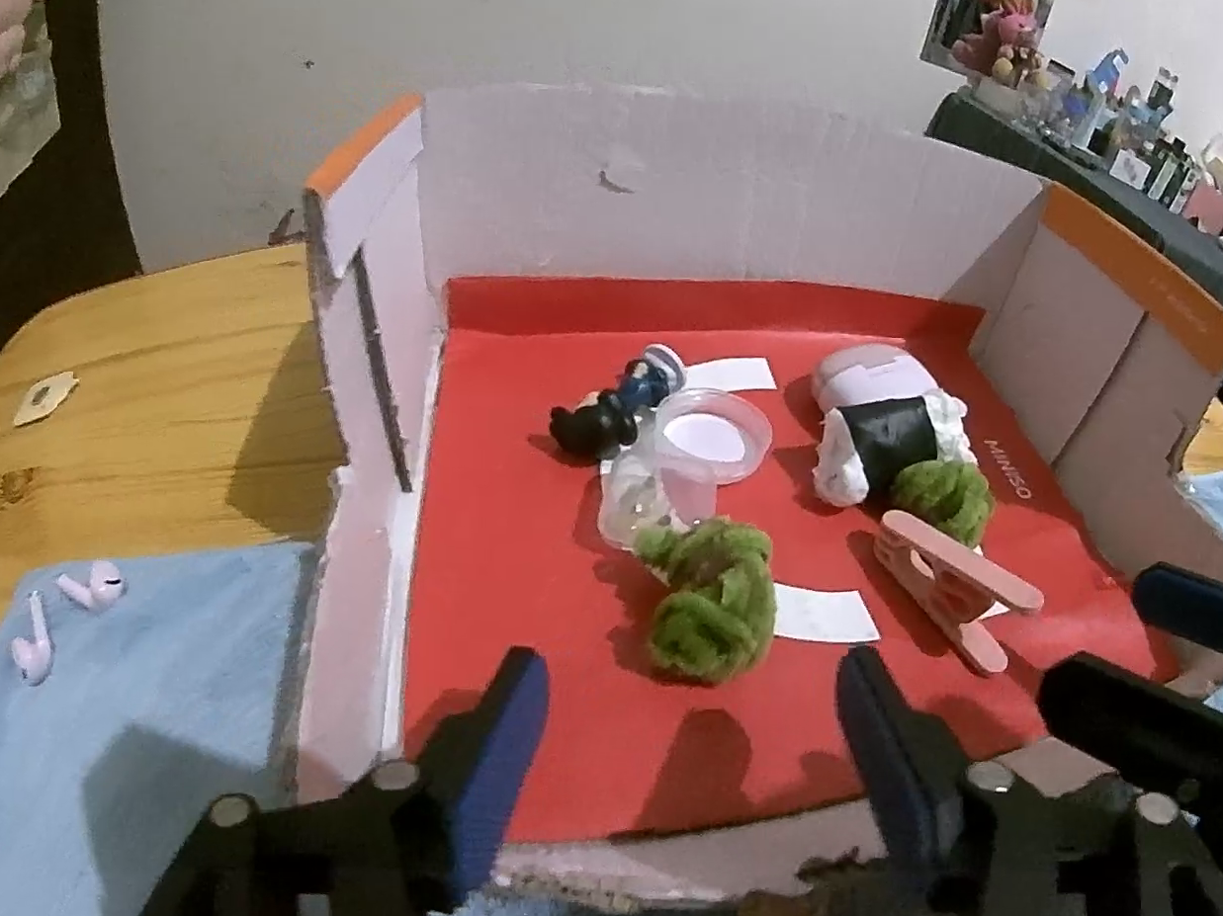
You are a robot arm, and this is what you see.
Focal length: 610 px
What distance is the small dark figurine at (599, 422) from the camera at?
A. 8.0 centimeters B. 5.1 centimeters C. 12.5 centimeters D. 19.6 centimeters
D
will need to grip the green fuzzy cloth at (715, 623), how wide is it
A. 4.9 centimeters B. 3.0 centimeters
B
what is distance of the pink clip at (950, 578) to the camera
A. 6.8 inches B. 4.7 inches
A
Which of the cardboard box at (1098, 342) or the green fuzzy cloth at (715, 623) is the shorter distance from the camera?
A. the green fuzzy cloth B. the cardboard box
A
